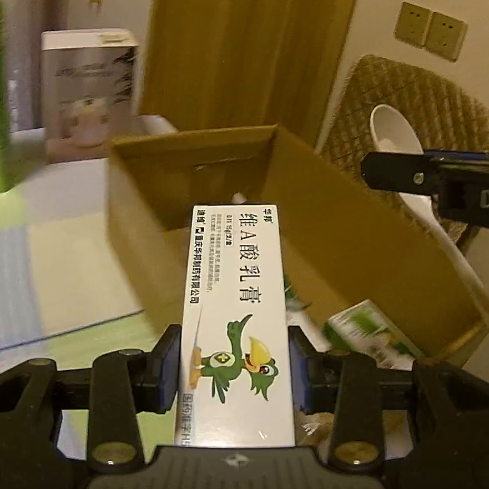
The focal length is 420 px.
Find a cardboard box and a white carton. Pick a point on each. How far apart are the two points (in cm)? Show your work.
Cardboard box: pixel (85, 67), depth ≈ 50.9 cm
White carton: pixel (236, 400), depth ≈ 12.1 cm
Difference across the image ≈ 34.8 cm
Depth difference = 50.9 − 12.1 = 38.8 cm
Total distance = √(difference across the image² + depth difference²) = √(34.8² + 38.8²) = 52.1 cm
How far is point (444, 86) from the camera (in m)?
0.694
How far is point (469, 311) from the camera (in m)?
0.304
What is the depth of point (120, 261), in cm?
41.9
